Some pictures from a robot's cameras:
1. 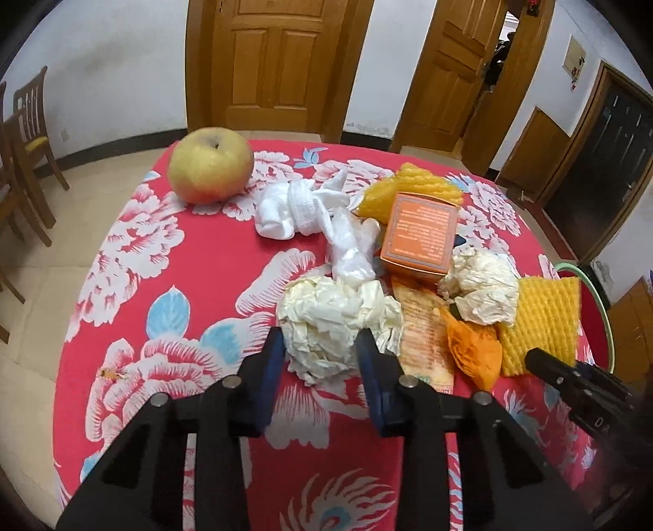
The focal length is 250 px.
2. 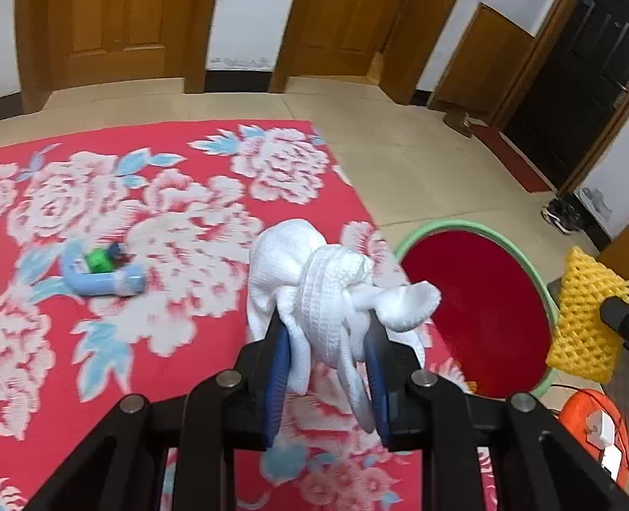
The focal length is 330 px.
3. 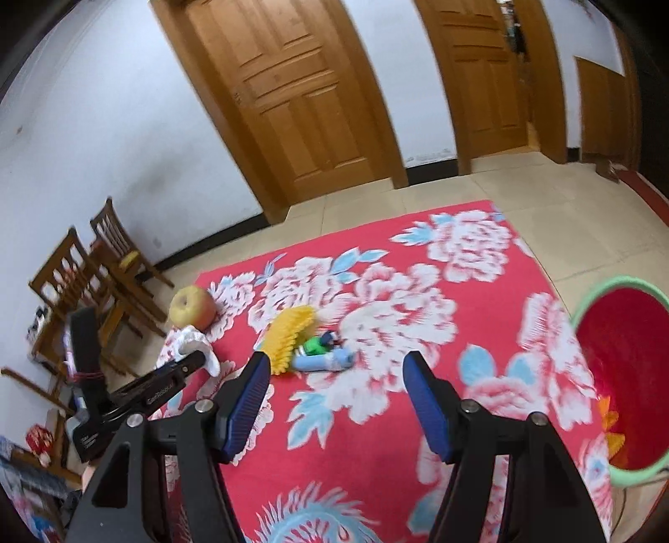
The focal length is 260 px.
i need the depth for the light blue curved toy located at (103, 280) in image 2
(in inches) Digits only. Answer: 7.6
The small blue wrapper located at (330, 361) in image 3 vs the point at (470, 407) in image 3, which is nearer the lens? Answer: point at (470, 407) in image 3
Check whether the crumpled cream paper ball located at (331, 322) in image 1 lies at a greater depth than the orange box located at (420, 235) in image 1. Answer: no
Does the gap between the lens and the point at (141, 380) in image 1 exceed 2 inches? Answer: yes
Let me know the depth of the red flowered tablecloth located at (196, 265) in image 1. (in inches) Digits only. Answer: 6.4
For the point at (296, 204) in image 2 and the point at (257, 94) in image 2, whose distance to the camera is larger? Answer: point at (257, 94) in image 2
